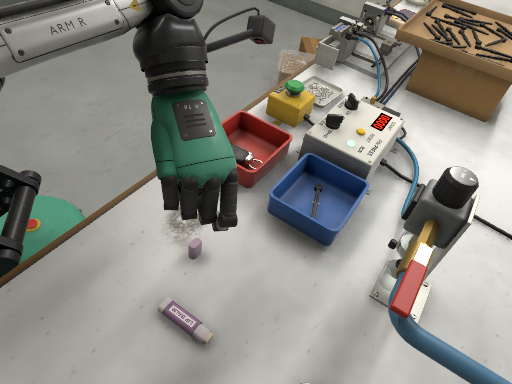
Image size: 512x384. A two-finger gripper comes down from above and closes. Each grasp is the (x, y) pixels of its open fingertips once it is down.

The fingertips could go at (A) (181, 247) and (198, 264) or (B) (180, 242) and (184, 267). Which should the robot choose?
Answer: A

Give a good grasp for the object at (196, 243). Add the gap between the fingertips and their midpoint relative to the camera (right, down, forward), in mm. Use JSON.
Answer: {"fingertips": [[185, 244], [205, 258]], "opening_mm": 34, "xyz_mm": [-79, 78, 500]}

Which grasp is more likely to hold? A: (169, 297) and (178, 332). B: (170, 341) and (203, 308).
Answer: B

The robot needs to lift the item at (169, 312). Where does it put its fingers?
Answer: [[173, 337], [196, 310]]

